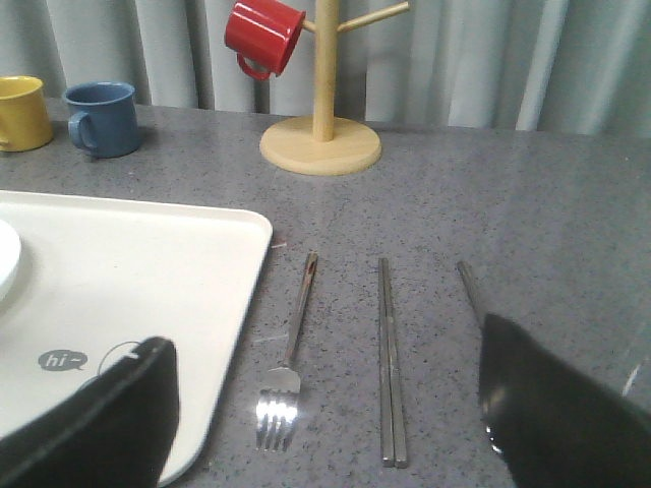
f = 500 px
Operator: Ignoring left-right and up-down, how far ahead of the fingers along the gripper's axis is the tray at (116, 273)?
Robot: about 26.9 cm
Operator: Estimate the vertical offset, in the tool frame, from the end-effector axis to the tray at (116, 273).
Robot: 10.3 cm down
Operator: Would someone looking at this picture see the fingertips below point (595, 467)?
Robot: no
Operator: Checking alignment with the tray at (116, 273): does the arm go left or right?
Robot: left
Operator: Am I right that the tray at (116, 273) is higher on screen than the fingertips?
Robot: yes
